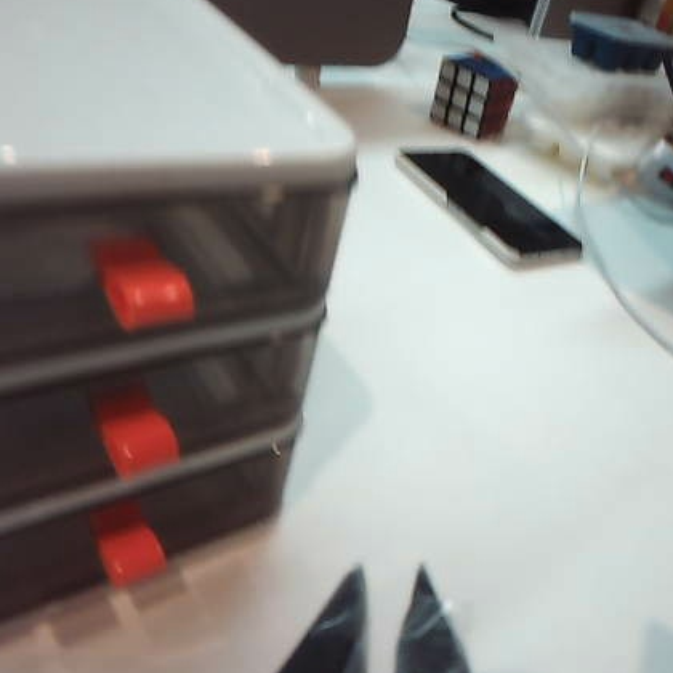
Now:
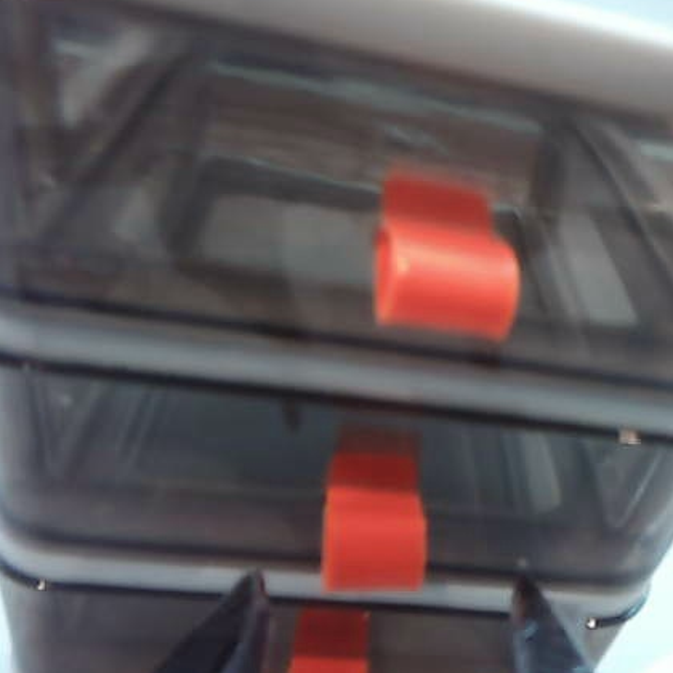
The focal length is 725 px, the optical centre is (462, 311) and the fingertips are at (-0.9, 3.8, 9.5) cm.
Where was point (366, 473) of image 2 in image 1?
[120, 411]
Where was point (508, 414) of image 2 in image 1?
[198, 351]
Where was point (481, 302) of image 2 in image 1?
[175, 300]
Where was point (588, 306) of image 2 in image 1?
[226, 274]
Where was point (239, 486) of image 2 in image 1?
[43, 447]
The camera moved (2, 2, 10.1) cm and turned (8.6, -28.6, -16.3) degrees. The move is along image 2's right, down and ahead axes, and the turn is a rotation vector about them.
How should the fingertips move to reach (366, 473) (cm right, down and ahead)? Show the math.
Same point in image 1: (120, 411)
Lens distortion: small
With the camera's turn undone = (120, 411) rotated by (-8.6, 28.6, 16.3) degrees = (470, 465)
Parallax in x = 470 − 366 = 104 px
Pixels from centre = 470 − 462 = 8 px
Depth = (focal length × move right − pixels from centre × move ahead) ÷ parallax = (725 × 2 − 8 × 10.1) ÷ 104 = (1450 − 80.8) ÷ 104 = 1369.2 ÷ 104 = 13.2 cm
Right of the camera = (x − centre x) × depth ÷ focal length = (366 − 462) × 13.2 ÷ 725 = -1.7 cm
Down from the camera = (y − centre y) × depth ÷ focal length = (473 − 311) × 13.2 ÷ 725 = 2.9 cm
Offset = (right, down, depth) − fingertips = (-1.7, 2.9, 13.2) − (-0.9, 3.8, 9.5) = (-0.8, -0.9, 3.7) cm
Between the fingers? no
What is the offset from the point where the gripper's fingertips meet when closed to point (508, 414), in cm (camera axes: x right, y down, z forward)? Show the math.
Same point in image 1: (198, 351)
Lens distortion: too large to triangulate
Depth ≈ 12.2 cm
Right of the camera = (x − centre x) × depth ÷ focal length = (508 − 462) × 12.2 ÷ 725 = 0.8 cm
Down from the camera = (y − centre y) × depth ÷ focal length = (414 − 311) × 12.2 ÷ 725 = 1.7 cm
Offset = (right, down, depth) − fingertips = (0.8, 1.7, 12.2) − (-0.9, 3.8, 9.5) = (1.7, -2.1, 2.7) cm
Between the fingers? no
